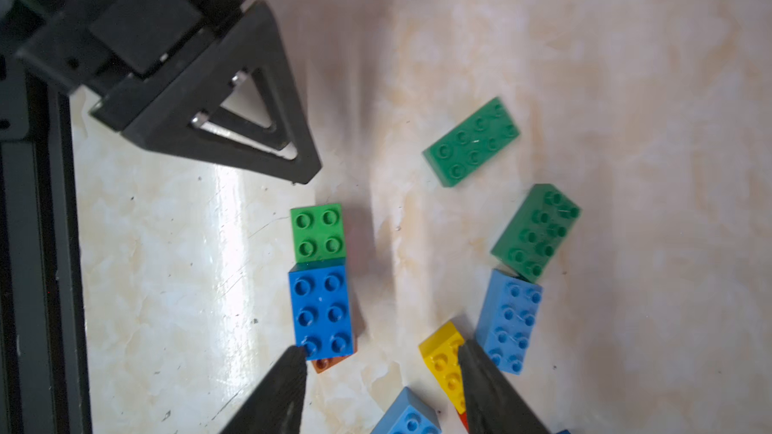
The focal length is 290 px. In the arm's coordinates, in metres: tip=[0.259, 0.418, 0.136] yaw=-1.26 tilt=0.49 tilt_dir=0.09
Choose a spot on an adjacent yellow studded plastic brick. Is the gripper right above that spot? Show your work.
Adjacent yellow studded plastic brick: pixel (440, 351)
Where the gripper would land: (366, 272)
Offset right in the image ≈ 0.053 m
Offset up in the image ≈ -0.050 m
Image right, in the arm's axes = (cos(yaw), sin(yaw)) = (cos(-1.26), sin(-1.26)) = (0.306, -0.952)
Image up, in the arm's axes = (-sin(yaw), cos(yaw)) = (0.952, 0.306)
Move = offset right * image right + offset up * image up = 0.053 * (0.306, -0.952) + (-0.050) * (0.952, 0.306) = (-0.031, -0.066) m
Target = tip + move = (0.259, 0.418) + (-0.031, -0.066) = (0.228, 0.352) m
Length of the move = sqrt((-0.031)^2 + (-0.066)^2) = 0.073 m
Lined up (within 0.02 m)? 0.073 >= 0.02, so no
